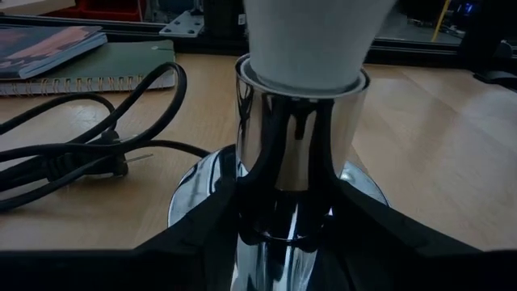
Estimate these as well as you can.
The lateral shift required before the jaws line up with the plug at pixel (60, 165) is 13.6 centimeters to the left.
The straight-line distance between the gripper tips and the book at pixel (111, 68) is 30.3 centimeters.
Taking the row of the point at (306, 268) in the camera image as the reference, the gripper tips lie above it.
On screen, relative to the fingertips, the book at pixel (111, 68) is higher.
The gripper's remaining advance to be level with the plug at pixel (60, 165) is 5.2 centimeters.
